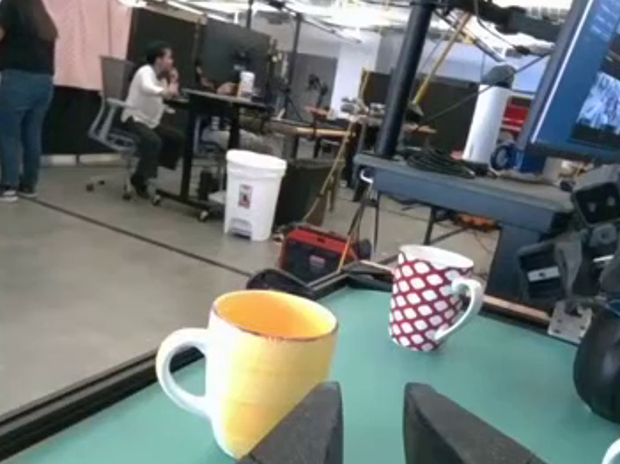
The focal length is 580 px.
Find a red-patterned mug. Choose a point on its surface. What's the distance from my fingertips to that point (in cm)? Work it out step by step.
Where the fingertips would meet: pixel (375, 407), depth ≈ 11.0 cm
Red-patterned mug: pixel (436, 282), depth ≈ 61.9 cm
Ahead = object depth - fingertip depth = 61.9 - 11.0 = 50.9 cm
Right of the fingertips ≈ 11.3 cm
Down from the fingertips ≈ -4.5 cm
Total distance = sqrt(ahead^2 + right^2 + down^2) = sqrt(50.9^2 + 11.3^2 + (-4.5)^2) = 52.3 cm
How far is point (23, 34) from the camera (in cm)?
400.8
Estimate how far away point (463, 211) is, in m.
1.191
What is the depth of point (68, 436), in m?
0.398
